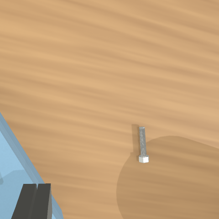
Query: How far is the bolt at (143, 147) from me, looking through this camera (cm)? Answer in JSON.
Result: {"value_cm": 19}
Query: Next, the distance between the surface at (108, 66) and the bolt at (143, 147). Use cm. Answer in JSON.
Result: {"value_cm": 6}
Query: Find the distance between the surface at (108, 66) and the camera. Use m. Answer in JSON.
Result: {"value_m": 0.19}
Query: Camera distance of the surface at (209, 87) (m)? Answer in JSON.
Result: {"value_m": 0.21}
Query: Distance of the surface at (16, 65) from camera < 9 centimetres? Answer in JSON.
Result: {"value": false}
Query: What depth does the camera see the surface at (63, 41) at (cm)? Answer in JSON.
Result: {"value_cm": 18}
